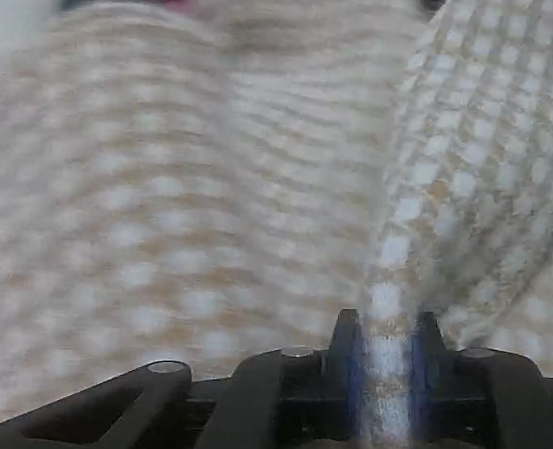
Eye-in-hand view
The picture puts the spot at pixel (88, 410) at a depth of 9.3 centimetres.
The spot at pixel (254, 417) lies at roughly 8.7 centimetres from the camera.
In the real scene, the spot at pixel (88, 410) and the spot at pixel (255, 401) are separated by 2.8 centimetres, point to point.
